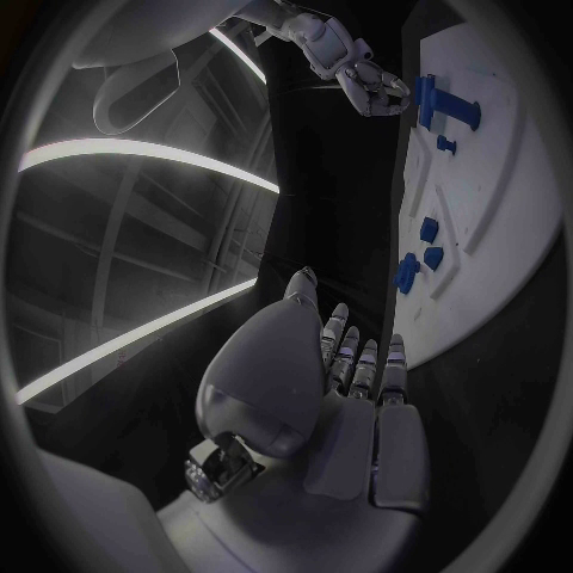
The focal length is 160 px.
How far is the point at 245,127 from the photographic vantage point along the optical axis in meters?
2.07

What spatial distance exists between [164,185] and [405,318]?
228.6 cm

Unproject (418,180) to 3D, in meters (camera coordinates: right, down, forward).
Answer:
(0.199, -0.130, 0.180)

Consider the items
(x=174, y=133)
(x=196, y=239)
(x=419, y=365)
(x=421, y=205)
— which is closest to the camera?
(x=419, y=365)

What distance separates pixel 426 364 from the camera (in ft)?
0.39

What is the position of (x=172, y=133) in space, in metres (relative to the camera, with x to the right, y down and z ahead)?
(-1.343, -1.429, 1.264)

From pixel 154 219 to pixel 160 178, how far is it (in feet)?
1.29

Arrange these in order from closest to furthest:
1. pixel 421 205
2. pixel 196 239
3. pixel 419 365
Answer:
pixel 419 365 → pixel 421 205 → pixel 196 239

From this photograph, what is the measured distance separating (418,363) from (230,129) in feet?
9.22

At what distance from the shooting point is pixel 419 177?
175 millimetres

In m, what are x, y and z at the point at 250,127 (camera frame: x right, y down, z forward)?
(-0.631, -2.117, 2.141)

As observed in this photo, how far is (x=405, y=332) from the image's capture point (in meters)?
0.19

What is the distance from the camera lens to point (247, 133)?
7.077ft

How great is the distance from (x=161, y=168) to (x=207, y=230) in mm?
971

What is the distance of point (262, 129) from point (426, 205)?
285.9 cm

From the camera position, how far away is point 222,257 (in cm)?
224.0

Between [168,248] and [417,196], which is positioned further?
[168,248]

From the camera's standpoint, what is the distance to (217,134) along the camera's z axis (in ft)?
5.78

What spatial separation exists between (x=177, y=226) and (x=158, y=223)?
255 millimetres

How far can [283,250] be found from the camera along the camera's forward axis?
4.951 ft

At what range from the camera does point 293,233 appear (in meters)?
1.48

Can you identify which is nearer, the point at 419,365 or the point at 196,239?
the point at 419,365
